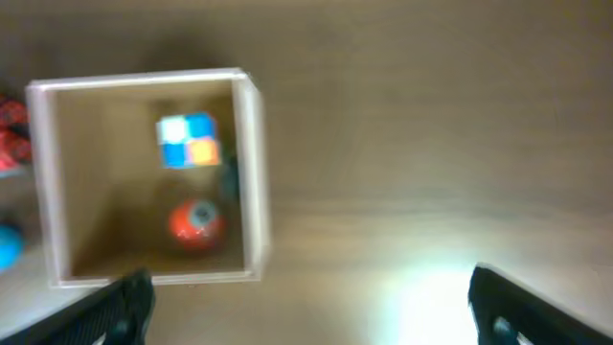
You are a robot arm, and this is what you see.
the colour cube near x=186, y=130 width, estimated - 6.0 centimeters
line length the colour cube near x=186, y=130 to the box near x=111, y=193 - 14.1 centimeters
